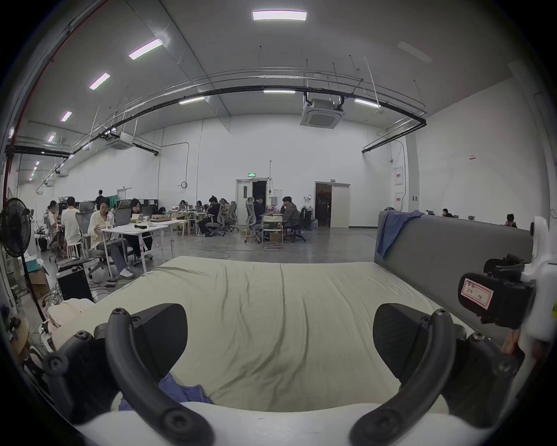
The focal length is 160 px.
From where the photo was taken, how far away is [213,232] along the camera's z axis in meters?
5.079

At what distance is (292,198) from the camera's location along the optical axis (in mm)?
7283

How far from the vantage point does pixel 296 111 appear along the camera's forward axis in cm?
643.6

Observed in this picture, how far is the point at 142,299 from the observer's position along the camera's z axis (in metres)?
0.669

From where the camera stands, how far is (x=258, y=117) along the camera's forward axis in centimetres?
680.8

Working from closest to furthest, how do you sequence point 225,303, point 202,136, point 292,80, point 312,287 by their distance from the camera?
point 225,303
point 312,287
point 292,80
point 202,136

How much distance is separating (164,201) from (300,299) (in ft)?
29.230

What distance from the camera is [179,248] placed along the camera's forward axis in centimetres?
343.1

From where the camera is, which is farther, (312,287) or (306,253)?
(306,253)

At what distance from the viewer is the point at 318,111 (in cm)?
336.0

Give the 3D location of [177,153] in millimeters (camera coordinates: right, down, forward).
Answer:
(-5179, -3603, 6970)

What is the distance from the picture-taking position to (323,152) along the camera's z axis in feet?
23.023

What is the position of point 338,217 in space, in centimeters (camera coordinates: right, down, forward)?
(277.2, -30.0, 737.6)

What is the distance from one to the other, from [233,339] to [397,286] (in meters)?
1.082

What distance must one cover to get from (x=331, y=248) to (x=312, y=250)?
1.681 ft

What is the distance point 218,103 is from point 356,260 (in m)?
7.168

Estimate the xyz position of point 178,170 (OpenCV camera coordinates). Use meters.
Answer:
(-5.041, -2.661, 7.078)

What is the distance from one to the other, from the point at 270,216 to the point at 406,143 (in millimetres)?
7311

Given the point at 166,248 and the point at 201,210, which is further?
the point at 201,210

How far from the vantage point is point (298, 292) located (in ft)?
3.110

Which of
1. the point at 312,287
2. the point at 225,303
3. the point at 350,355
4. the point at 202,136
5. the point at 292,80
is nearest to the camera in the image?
the point at 350,355

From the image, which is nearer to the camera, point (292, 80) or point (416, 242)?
point (416, 242)

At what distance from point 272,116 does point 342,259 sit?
7047mm
